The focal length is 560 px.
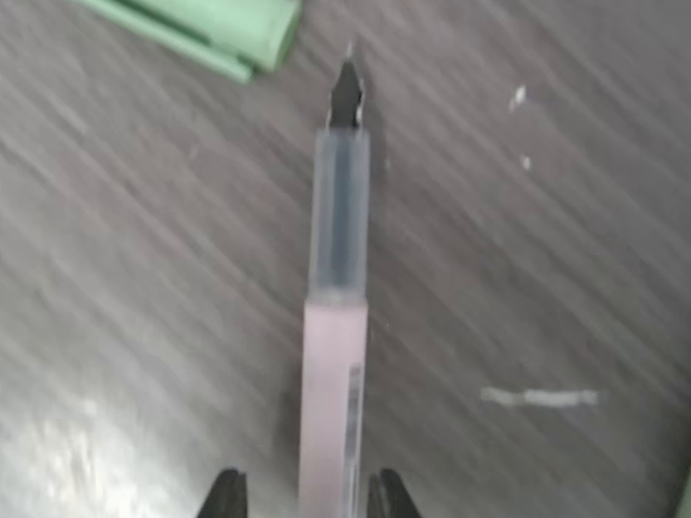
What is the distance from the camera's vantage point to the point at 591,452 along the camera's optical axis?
122 mm

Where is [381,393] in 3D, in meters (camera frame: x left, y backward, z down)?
(-0.007, -0.117, 0.025)

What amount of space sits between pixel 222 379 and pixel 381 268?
0.124 feet

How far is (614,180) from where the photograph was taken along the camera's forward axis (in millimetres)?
115

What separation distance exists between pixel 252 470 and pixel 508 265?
0.064m

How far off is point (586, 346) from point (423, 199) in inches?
1.70

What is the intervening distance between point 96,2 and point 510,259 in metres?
0.094

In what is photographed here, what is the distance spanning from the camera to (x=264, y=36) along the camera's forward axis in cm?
9.6

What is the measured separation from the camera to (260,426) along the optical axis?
116 mm

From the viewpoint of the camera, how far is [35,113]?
10.5 cm

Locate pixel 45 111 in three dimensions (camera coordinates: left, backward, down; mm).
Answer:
(61, -105, -28)

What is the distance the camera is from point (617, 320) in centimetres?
11.9

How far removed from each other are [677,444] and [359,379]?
0.220 ft

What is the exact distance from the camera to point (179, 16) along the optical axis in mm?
97

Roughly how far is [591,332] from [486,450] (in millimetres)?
31

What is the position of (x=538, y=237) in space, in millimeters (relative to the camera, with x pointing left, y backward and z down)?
(-38, -115, -5)

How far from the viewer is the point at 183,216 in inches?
4.33

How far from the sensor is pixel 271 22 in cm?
9.5

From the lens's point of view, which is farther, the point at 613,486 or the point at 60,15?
the point at 613,486
